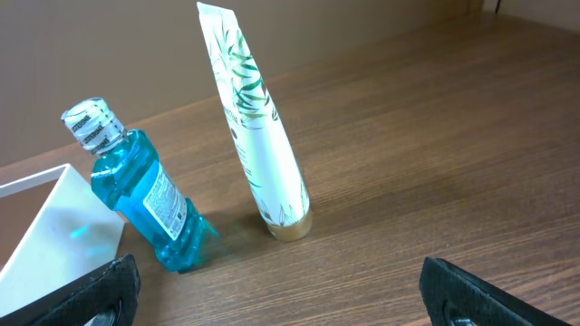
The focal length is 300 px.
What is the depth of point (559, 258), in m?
0.222
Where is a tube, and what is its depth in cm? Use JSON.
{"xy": [256, 129], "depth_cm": 21.0}
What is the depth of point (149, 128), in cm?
56.7
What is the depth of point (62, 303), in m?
0.061
